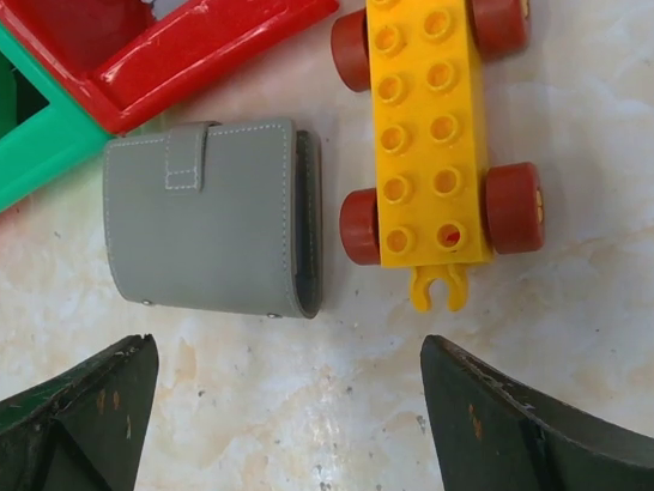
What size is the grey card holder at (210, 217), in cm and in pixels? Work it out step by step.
Actual size ≈ 7.7 cm
Edges: (212, 122), (212, 310)
Size in pixels = 310 - 122 = 188 px
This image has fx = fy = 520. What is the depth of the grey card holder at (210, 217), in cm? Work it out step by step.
Depth = focal length * actual size / size in pixels = 520 * 7.7 / 188 = 21.3 cm
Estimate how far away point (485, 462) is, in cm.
9.9
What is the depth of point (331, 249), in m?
0.210
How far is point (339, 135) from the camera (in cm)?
20.8
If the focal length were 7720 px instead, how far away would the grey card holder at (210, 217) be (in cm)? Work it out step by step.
Depth = focal length * actual size / size in pixels = 7720 * 7.7 / 188 = 316.2 cm
